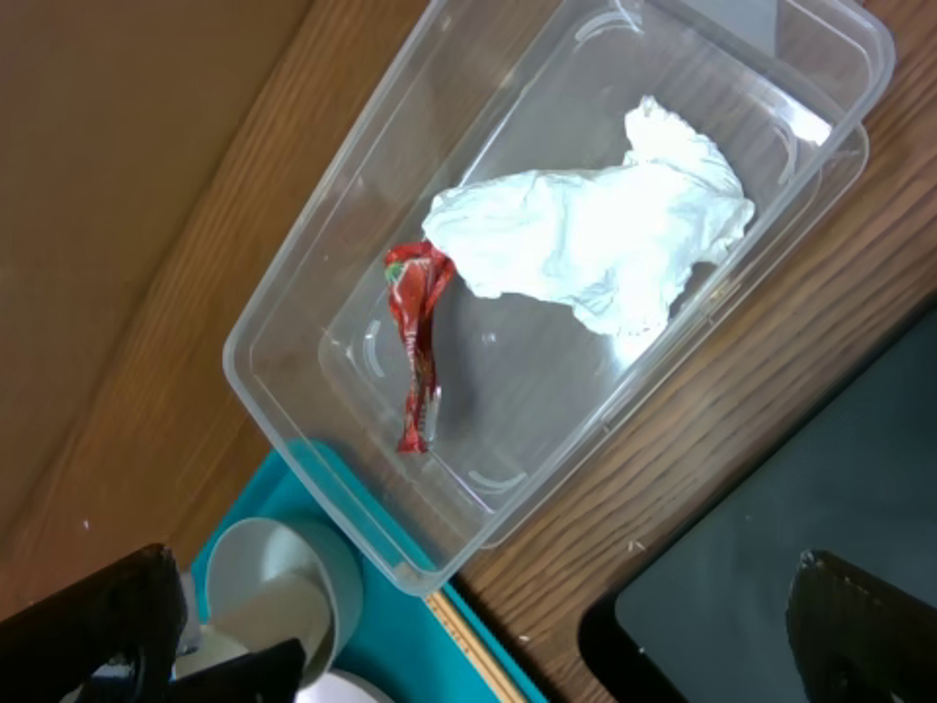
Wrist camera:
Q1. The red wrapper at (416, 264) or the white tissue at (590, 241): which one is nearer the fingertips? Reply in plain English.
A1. Weighing the red wrapper at (416, 264) against the white tissue at (590, 241), the one closer to the hand is the white tissue.

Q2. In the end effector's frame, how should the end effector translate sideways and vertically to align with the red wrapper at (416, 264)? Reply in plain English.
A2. The sideways and vertical offset from the gripper's axis to the red wrapper at (416, 264) is 0.043 m left and 0.046 m down.

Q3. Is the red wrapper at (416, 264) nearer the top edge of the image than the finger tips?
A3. Yes.

